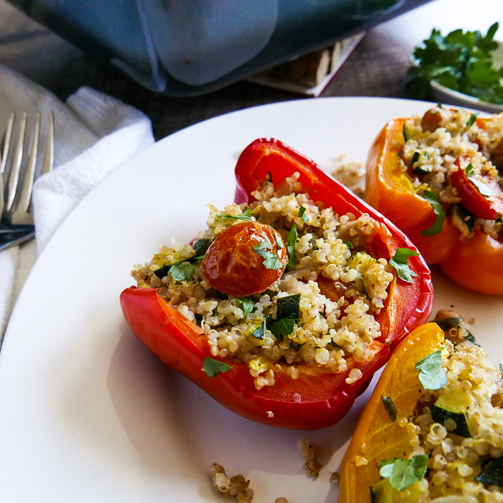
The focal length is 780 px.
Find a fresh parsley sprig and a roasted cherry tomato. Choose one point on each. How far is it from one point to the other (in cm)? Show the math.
Fresh parsley sprig: pixel (436, 211), depth ≈ 29.0 cm
Roasted cherry tomato: pixel (245, 259), depth ≈ 24.6 cm
Gap across the image ≈ 7.3 cm
Depth gap = 29.0 - 24.6 = 4.4 cm
Straight-line distance = √(gap across the image² + depth gap²) = √(7.3² + 4.4²) = 8.5 cm
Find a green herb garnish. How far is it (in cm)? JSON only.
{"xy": [404, 470], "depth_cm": 21.6}
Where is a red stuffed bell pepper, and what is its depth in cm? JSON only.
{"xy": [309, 380], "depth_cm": 24.3}
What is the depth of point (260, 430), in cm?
26.2
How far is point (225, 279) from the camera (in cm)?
24.8
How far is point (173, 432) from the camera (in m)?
0.26
